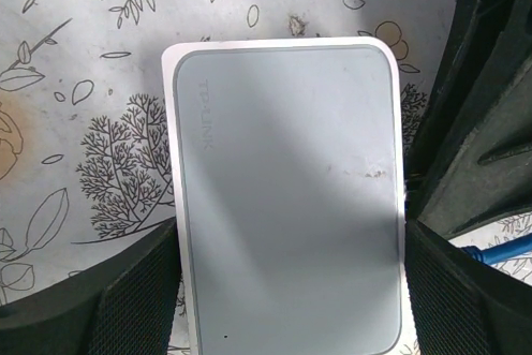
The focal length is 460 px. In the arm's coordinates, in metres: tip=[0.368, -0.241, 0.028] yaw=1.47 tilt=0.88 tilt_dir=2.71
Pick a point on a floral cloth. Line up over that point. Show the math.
Floral cloth: at (21, 3)
Where the gripper would land: (296, 224)
Gap right in the image: about -0.079 m
Gap up in the image: about 0.066 m
Image right, in the arm's axes = (cos(yaw), sin(yaw)) = (cos(1.47), sin(1.47)) = (0.101, 0.995)
Image up, in the arm's axes = (-sin(yaw), cos(yaw)) = (-0.995, 0.101)
Move = gap right * image right + gap up * image up = -0.079 * (0.101, 0.995) + 0.066 * (-0.995, 0.101) = (-0.074, -0.072) m
New position = tip + move = (0.368, -0.241) + (-0.074, -0.072) = (0.294, -0.313) m
Length of the move = sqrt((-0.074)^2 + (-0.072)^2) = 0.103 m
Lined up to begin with (within 0.02 m)? 0.103 >= 0.02, so no
